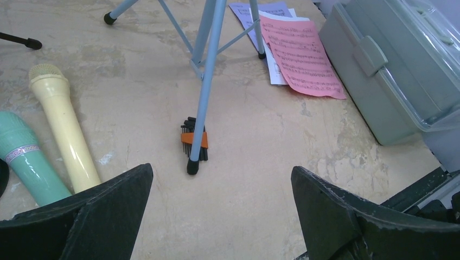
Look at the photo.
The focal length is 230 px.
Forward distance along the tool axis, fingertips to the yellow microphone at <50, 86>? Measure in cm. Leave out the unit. 19.1
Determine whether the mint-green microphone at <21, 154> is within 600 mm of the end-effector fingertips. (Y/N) Y
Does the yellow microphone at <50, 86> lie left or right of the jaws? left
